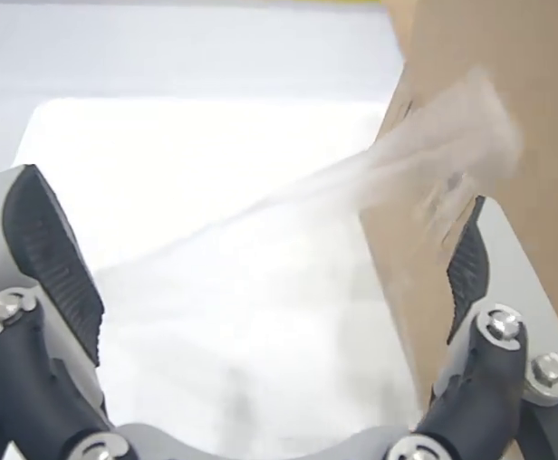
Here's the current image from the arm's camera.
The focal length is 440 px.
**Which has the larger depth value, the spot at (151, 71) or the spot at (288, 238)?**
It would be the spot at (151, 71).

**What is the depth value of the spot at (266, 96)?**
It's 1.63m away.

**need distance the spot at (151, 71) to the spot at (306, 10)**
It's about 0.98m.

**The spot at (288, 238) and the spot at (141, 341): distance?**
Roughly 0.16m in a straight line.

**Please report the distance between the lens and the spot at (306, 10).**
Estimated at 2.14m.

